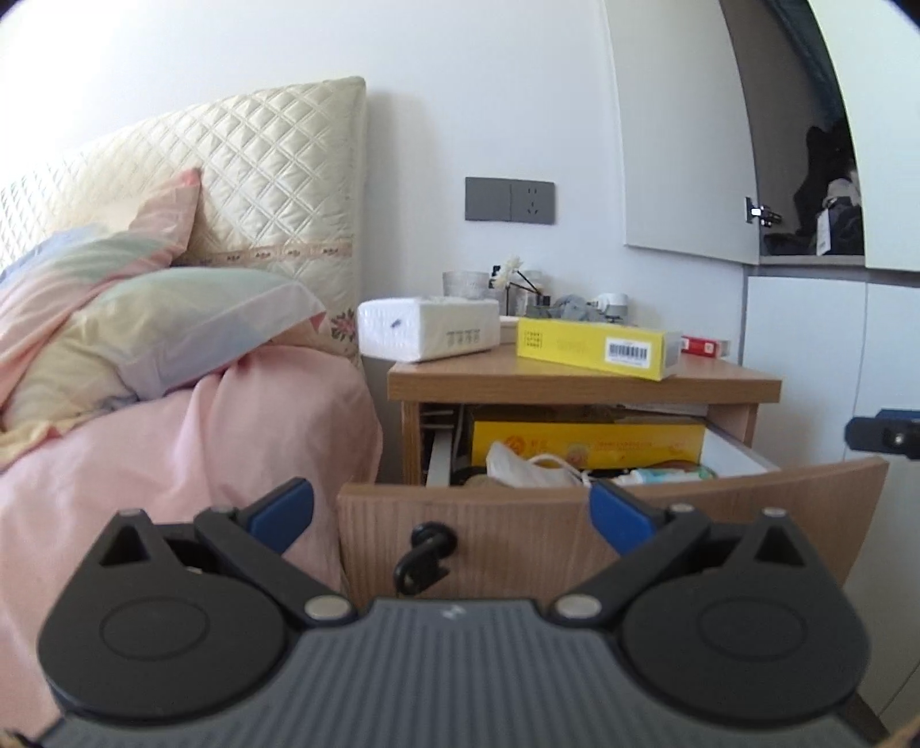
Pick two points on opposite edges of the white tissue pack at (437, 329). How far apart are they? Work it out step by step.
Physical size ~ 15.7 cm
Edge pixels: (358, 331), (500, 328)
Size in pixels = sqrt((500 - 358)**2 + (331 - 328)**2) = 142 px
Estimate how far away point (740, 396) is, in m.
0.35
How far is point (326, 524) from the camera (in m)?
0.34
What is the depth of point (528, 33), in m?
0.65
